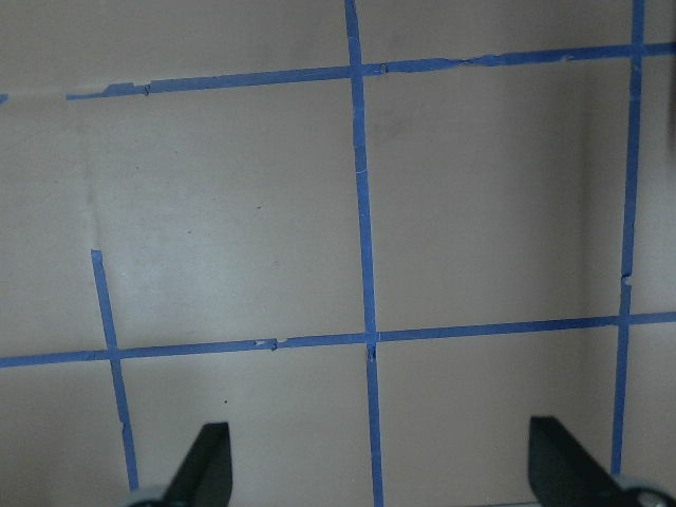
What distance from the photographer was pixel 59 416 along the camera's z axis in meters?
0.483

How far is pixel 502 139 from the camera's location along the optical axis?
42.7 cm

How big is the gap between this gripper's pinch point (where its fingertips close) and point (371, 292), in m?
0.297

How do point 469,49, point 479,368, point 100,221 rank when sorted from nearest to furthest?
point 469,49 < point 100,221 < point 479,368

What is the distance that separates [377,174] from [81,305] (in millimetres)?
300

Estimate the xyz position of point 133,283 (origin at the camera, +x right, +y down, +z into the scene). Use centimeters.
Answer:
(-19.1, 2.8, 45.5)

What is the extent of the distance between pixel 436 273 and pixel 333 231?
0.337ft

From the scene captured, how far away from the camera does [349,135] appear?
427mm

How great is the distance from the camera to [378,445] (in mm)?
489

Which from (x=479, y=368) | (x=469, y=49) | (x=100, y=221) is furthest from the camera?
(x=479, y=368)

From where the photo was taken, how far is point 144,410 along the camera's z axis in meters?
0.481

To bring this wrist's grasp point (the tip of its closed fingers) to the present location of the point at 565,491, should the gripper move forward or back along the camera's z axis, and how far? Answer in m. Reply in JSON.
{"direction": "back", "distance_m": 0.039}

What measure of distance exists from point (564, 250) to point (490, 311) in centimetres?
8.6

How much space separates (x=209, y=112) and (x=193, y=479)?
36.3 cm

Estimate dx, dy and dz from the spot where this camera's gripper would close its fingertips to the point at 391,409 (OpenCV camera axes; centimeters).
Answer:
(3.8, 9.5, 32.0)

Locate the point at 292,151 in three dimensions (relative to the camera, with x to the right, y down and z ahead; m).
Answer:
(-0.042, -0.089, 0.430)

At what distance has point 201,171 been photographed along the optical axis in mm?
434

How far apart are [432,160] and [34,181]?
0.353 m

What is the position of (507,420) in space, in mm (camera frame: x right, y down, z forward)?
(164, 165, 483)

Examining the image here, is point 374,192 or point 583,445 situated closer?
point 374,192

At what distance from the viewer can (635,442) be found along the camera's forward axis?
488 millimetres

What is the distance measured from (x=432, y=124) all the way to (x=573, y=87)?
123 millimetres

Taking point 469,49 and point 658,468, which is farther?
point 658,468

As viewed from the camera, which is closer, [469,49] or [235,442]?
[469,49]

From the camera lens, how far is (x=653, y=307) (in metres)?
0.459

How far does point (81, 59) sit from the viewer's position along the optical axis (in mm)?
414

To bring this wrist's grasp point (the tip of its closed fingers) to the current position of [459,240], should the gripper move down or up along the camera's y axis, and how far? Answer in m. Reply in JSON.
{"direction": "up", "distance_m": 0.070}
